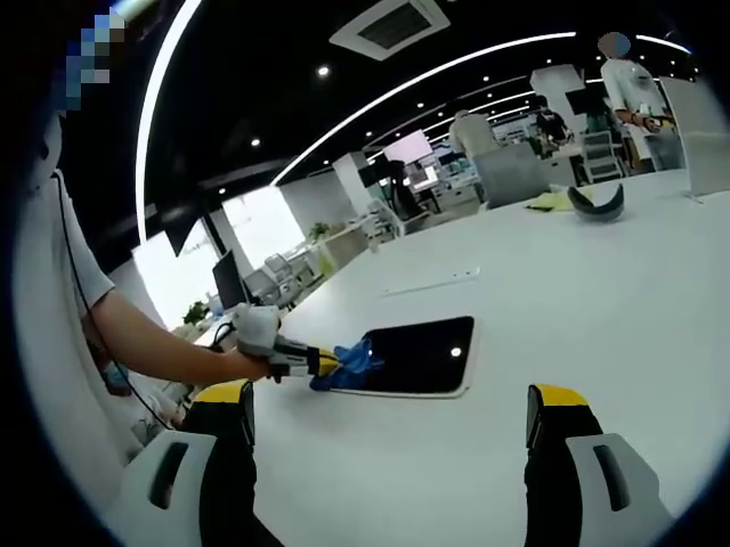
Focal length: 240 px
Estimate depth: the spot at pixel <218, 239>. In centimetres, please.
91 cm
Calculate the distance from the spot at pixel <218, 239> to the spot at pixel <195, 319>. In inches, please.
83 in
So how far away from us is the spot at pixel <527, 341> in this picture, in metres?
0.27 m
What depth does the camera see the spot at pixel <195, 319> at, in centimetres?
223 cm
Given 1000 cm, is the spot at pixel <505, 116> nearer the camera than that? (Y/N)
Y
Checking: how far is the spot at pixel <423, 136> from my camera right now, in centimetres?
255 cm
